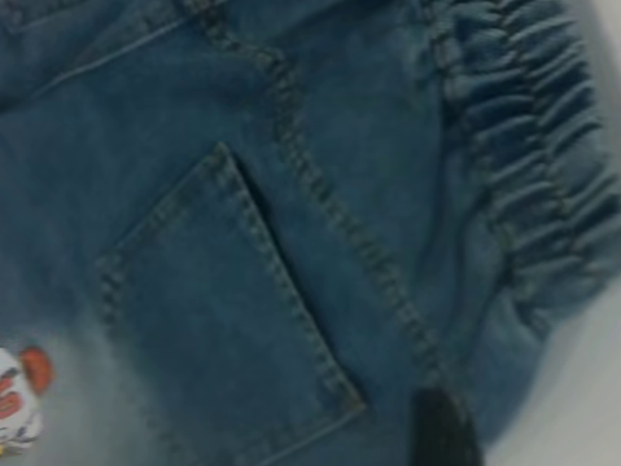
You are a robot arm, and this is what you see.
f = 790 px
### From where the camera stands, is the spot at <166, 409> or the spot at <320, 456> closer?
the spot at <320, 456>

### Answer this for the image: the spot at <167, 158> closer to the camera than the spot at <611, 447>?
no

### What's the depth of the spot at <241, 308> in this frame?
approx. 32.5 centimeters

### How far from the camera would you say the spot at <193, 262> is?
approx. 33.8 centimeters

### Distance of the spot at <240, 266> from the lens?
approx. 32.0 centimeters

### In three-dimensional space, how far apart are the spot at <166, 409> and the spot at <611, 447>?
approx. 20.4 centimeters

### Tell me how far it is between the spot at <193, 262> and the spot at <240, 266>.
approx. 2.8 centimeters

